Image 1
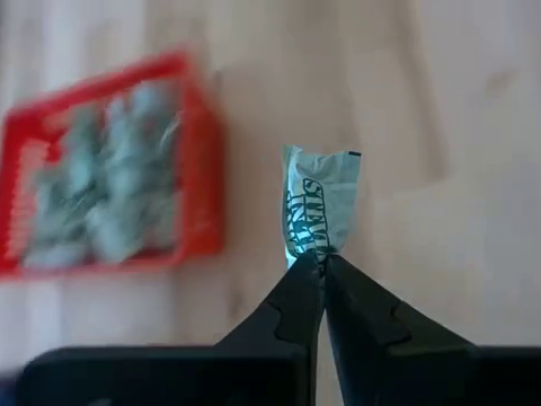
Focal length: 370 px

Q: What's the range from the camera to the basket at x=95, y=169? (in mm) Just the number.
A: 225
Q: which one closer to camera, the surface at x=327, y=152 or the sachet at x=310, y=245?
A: sachet at x=310, y=245
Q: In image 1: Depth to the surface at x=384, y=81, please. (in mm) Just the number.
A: 203
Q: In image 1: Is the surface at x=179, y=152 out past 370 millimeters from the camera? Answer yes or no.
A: no
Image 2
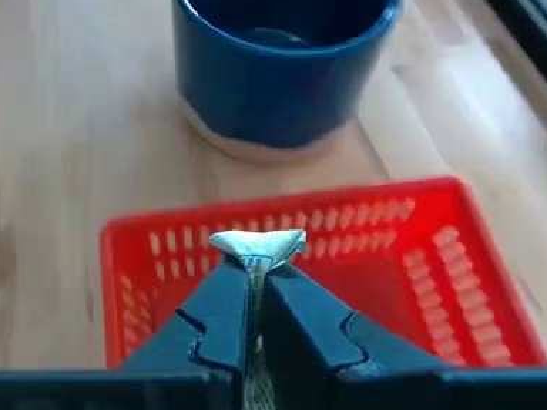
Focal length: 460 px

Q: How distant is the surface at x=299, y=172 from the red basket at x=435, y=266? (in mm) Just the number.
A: 86
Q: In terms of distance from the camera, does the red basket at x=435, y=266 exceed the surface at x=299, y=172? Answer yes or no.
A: no
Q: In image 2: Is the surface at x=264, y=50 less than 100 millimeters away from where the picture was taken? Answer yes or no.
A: no
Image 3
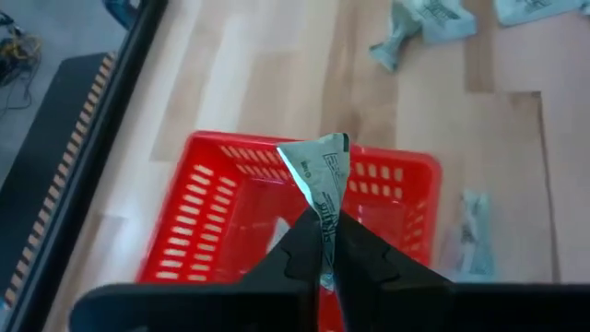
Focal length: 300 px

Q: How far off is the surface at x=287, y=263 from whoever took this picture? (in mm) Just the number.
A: 66
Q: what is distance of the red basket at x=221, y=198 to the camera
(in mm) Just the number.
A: 219
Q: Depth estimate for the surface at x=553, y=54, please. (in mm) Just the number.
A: 194
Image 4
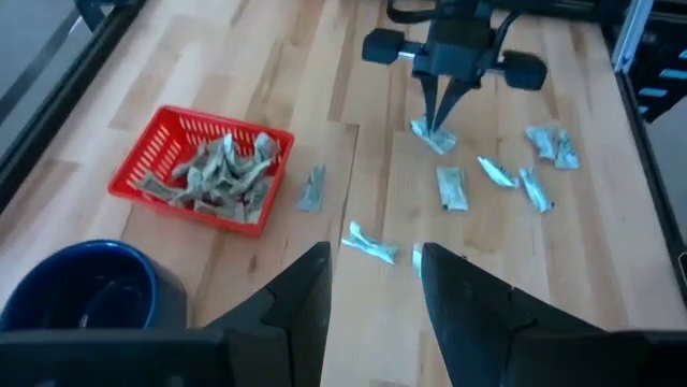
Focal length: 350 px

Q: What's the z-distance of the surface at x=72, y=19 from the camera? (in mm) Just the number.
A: 1803
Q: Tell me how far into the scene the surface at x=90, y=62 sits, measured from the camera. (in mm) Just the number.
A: 450
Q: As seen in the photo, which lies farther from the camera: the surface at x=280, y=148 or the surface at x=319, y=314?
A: surface at x=280, y=148
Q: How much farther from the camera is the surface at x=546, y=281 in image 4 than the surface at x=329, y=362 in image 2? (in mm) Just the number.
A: 296
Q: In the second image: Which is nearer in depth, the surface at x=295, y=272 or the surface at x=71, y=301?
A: surface at x=295, y=272
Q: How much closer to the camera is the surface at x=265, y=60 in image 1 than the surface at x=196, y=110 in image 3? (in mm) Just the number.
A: 37
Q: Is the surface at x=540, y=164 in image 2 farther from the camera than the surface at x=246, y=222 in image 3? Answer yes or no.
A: yes
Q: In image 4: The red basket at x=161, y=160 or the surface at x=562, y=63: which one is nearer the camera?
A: red basket at x=161, y=160
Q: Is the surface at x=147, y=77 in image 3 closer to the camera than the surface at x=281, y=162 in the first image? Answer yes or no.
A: no
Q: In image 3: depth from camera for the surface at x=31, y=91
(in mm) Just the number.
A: 2026
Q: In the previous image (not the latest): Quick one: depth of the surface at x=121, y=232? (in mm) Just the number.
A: 258
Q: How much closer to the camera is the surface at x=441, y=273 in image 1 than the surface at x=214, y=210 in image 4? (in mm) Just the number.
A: 188
